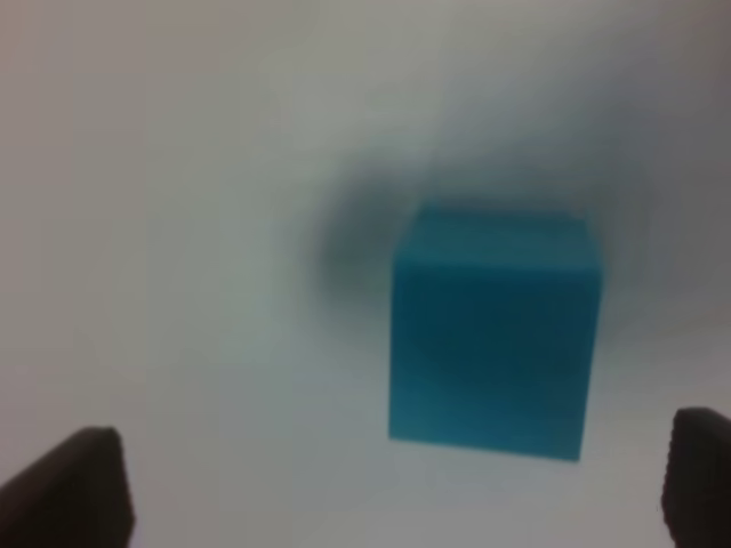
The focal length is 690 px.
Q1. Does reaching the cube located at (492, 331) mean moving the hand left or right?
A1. right

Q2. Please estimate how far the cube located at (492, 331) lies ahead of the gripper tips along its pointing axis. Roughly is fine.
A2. about 2 centimeters

